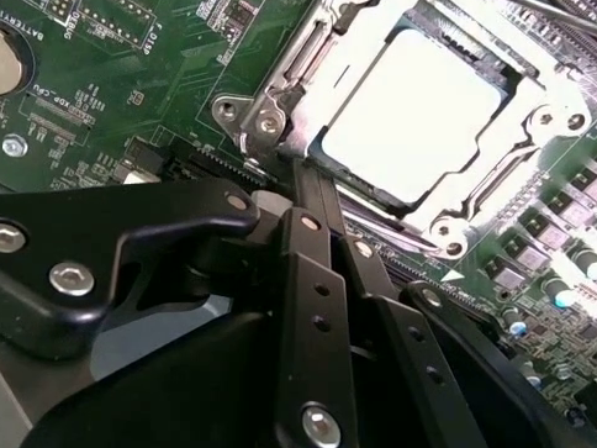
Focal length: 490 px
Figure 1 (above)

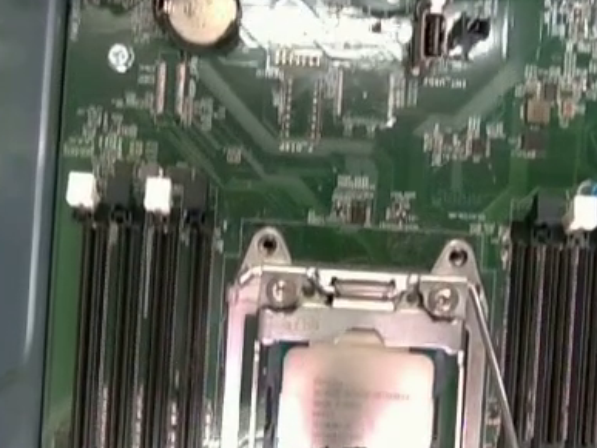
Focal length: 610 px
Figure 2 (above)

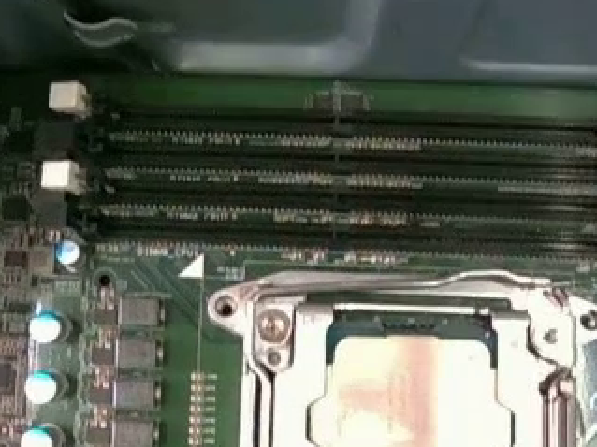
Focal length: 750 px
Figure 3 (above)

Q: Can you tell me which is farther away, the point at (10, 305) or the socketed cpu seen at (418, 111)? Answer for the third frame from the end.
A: That would be the socketed cpu seen at (418, 111).
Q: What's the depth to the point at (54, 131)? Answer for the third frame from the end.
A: Close to 150 millimetres.
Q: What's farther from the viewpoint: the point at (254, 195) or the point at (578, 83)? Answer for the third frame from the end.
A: The farther one is the point at (578, 83).
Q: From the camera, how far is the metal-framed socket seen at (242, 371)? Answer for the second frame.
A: About 177 millimetres from the camera.
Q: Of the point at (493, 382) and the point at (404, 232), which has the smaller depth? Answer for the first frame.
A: The point at (493, 382), by the look of it.
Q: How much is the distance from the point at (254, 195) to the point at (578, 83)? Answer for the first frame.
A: The distance is about 105 millimetres.
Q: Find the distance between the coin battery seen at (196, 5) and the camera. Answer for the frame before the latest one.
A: I'd say 173 millimetres.
